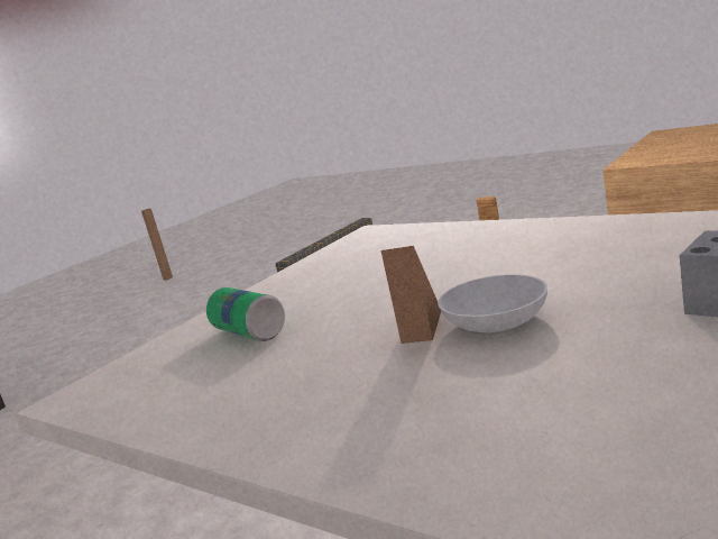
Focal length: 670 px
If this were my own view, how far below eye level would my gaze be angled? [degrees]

16 degrees

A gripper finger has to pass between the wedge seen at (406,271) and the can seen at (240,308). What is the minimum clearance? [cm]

18.4 centimetres

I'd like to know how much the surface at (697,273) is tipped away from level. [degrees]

90 degrees

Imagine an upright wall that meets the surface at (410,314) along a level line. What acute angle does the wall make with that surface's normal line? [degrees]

90 degrees

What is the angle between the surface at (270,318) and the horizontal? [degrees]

90 degrees

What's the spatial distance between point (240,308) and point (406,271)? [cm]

26.7 centimetres

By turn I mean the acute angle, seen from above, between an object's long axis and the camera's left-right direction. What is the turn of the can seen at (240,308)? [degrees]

48 degrees

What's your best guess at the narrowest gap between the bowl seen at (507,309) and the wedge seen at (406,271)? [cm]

1.0 centimetres

